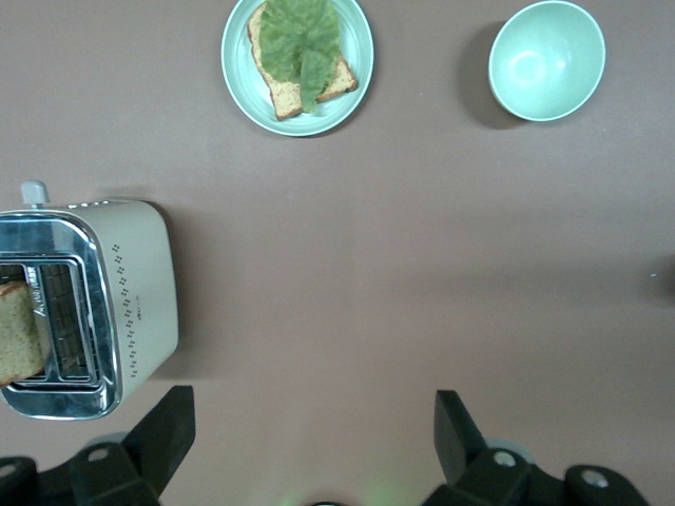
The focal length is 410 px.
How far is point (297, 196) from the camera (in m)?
0.59
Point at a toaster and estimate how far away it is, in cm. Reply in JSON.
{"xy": [85, 306], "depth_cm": 45.5}
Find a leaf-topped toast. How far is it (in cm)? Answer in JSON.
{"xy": [297, 63], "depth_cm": 52.1}
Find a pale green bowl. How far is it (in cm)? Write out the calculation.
Position in the image: (547, 59)
Opposite edges: (496, 35), (597, 86)
Size in the image = sqrt((597 - 496)^2 + (86 - 35)^2) = 113 px
Physical size ≈ 13.7 cm
Distance from the camera = focal length * physical size / size in the image = 410 * 13.7 / 113 = 49.7 cm
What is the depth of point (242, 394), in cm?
66.2
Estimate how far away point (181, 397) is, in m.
0.14
